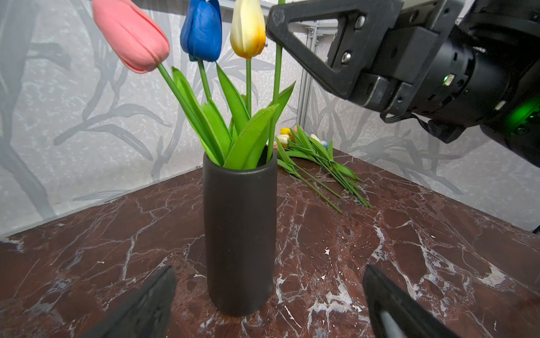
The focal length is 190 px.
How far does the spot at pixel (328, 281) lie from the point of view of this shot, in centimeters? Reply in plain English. The spot at pixel (328, 281) sits 30.8 centimeters from the camera.
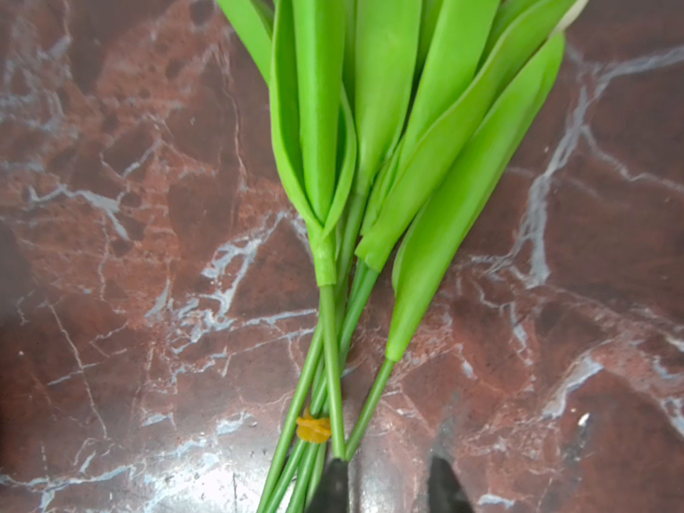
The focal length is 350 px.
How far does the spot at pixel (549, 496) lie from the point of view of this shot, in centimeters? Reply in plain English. The spot at pixel (549, 496) sits 13.3 centimeters from the camera.
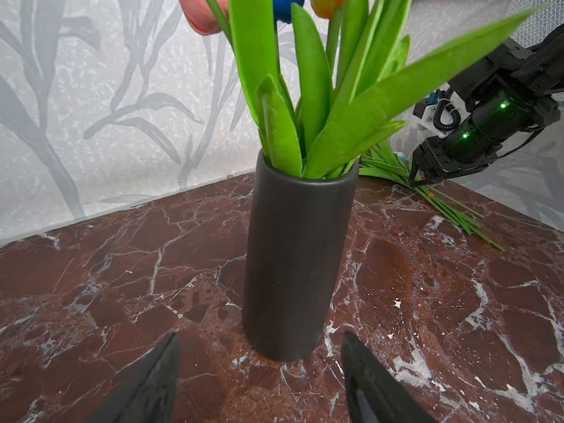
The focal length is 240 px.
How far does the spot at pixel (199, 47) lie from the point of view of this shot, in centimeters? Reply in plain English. The spot at pixel (199, 47) sits 42.6 centimeters from the camera.
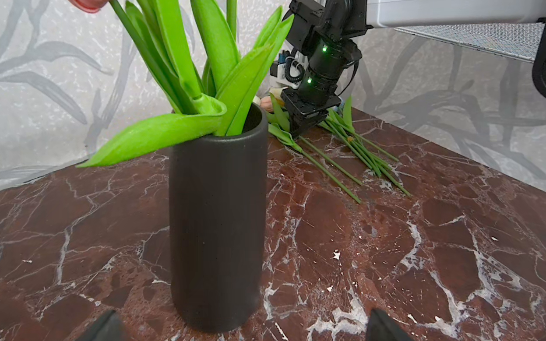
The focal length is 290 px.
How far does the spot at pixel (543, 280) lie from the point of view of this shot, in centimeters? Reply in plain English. The spot at pixel (543, 280) sits 42.2 centimeters from the camera.
